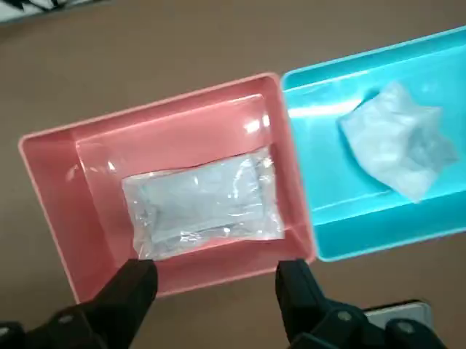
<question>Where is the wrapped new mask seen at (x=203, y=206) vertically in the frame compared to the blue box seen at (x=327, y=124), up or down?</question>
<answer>down</answer>
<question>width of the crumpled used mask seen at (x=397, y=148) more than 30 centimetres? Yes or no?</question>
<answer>no</answer>
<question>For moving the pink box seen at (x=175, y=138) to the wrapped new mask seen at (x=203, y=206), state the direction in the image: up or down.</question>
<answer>down</answer>
